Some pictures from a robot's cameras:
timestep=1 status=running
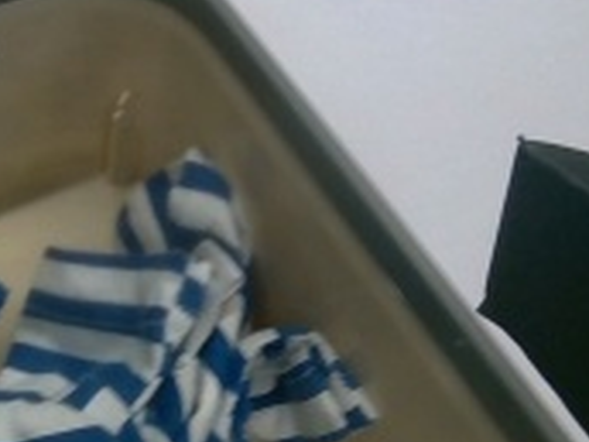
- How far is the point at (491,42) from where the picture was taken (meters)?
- About 0.341 meters.
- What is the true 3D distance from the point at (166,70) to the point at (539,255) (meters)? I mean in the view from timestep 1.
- About 0.136 meters.
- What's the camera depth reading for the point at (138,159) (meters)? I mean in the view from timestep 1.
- About 0.239 meters.
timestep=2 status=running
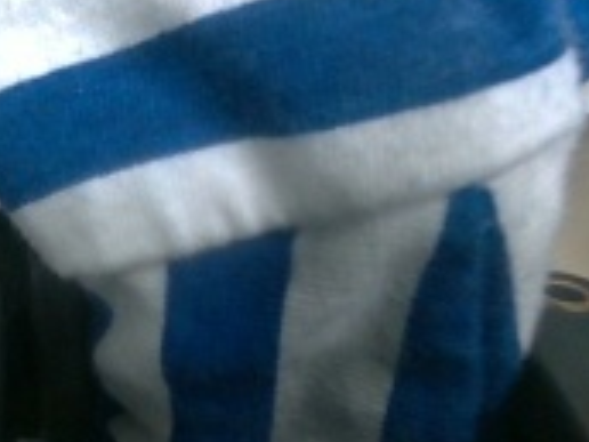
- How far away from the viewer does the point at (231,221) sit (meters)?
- About 0.063 meters.
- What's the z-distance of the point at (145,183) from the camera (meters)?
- About 0.062 meters.
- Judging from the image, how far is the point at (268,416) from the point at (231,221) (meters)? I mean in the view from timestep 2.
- About 0.019 meters.
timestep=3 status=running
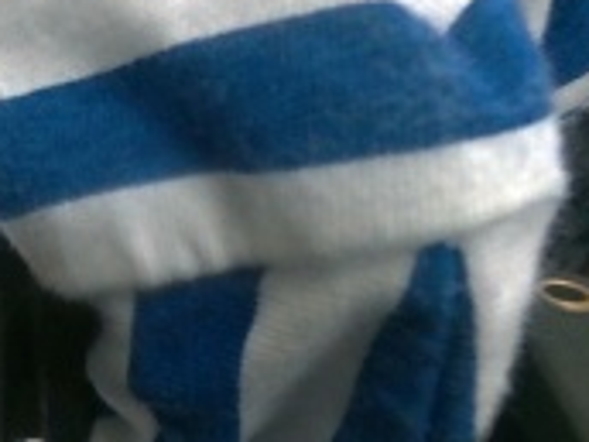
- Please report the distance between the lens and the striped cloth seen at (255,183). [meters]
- About 0.067 meters.
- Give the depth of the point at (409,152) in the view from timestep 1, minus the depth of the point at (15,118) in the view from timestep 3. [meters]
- 0.228 meters.
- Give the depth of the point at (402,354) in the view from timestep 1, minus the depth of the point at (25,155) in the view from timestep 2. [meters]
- 0.112 meters.
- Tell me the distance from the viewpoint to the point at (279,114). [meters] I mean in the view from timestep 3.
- About 0.065 meters.
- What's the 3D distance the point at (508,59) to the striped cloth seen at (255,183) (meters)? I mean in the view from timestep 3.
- About 0.024 meters.
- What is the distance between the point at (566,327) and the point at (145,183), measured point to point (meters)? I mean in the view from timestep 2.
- About 0.043 meters.
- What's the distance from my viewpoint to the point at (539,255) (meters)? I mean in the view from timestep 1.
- About 0.100 meters.
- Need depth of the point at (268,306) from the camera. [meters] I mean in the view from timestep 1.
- About 0.216 meters.
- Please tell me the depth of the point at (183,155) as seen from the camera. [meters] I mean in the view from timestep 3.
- About 0.069 meters.
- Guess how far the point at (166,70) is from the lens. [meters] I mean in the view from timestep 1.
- About 0.209 meters.
